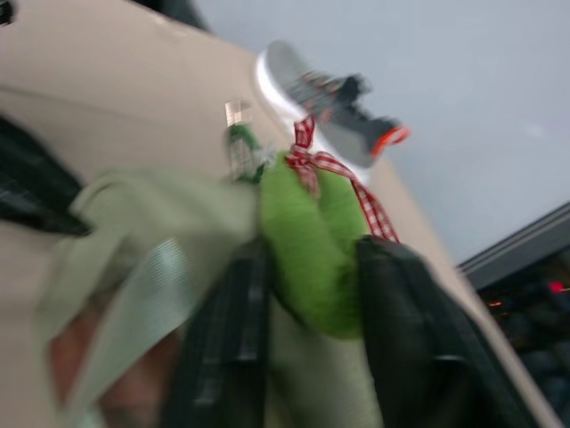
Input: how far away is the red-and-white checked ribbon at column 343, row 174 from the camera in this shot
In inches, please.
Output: It's 5.2 in away.
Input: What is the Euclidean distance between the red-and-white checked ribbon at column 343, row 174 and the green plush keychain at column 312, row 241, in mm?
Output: 46 mm
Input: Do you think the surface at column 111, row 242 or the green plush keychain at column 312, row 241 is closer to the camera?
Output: It looks like the green plush keychain at column 312, row 241 is nearer.
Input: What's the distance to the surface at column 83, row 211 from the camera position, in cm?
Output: The camera is 14.2 cm from the surface at column 83, row 211.
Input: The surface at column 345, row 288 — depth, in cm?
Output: Looks like 8.6 cm.
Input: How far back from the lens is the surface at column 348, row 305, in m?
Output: It's roughly 0.085 m from the lens.
